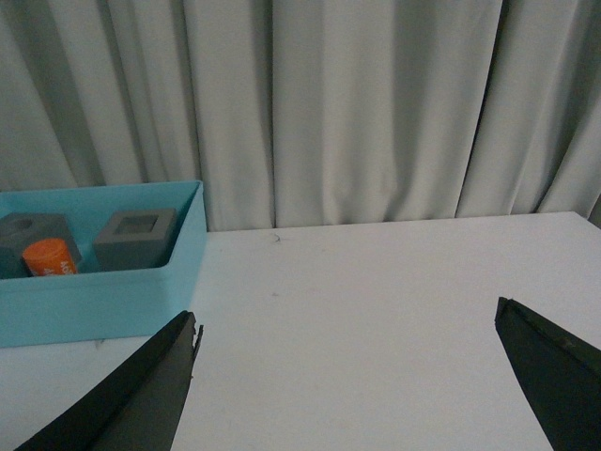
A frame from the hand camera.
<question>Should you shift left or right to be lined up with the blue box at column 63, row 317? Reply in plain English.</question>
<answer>Left, I think.</answer>
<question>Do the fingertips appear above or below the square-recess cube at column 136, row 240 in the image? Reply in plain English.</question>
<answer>In the image, the fingertips are below the square-recess cube at column 136, row 240.</answer>
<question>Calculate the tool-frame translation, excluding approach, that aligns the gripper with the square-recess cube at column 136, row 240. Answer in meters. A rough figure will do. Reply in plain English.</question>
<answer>Shift 0.22 meters left and 0.18 meters down.</answer>
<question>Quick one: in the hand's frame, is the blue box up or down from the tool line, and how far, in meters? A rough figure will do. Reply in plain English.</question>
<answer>That's 0.22 meters down, gripper frame.</answer>
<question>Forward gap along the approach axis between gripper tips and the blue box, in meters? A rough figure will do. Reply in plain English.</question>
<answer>0.24 meters ahead.</answer>
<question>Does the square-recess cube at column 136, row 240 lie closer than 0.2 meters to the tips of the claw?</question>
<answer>No</answer>
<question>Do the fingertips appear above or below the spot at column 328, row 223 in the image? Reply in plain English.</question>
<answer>The fingertips appear below the spot at column 328, row 223 in the image.</answer>
